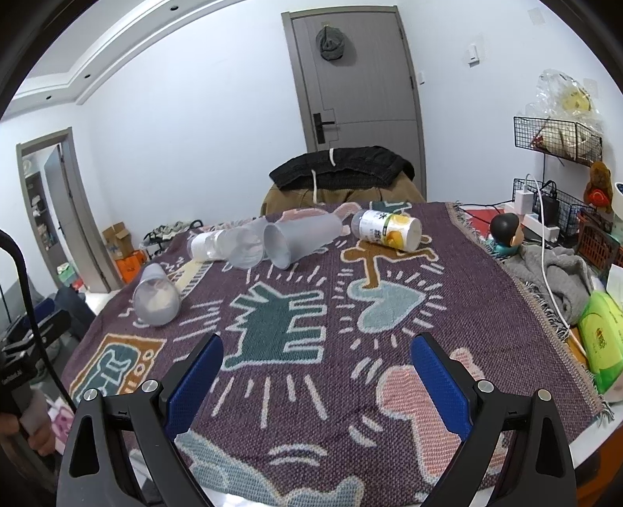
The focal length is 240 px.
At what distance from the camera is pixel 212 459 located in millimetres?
150

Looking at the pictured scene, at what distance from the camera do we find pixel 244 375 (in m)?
0.244

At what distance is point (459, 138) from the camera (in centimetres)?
102.7

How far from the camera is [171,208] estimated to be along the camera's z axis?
1953 mm

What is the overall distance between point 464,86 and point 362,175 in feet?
2.689

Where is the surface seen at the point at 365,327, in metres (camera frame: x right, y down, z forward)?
(0.066, 0.090, 0.281)

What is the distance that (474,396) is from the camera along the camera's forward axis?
0.186 feet

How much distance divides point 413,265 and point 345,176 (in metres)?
0.486

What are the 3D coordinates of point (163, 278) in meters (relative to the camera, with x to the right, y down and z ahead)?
(-0.239, 0.037, 0.337)

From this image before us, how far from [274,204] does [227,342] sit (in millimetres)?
609

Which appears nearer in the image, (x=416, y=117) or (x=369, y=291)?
(x=369, y=291)

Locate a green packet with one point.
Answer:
[603, 343]

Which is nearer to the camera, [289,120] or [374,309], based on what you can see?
[374,309]

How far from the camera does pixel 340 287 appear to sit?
0.363m

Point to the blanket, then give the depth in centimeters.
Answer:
[312, 409], 19.6 centimeters

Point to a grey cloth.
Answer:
(555, 272)

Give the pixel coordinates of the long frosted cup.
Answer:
(302, 239)

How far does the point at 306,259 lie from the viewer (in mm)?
462

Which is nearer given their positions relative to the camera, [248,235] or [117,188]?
[248,235]

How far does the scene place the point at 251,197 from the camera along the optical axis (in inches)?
74.35

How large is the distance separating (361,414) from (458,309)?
182 millimetres
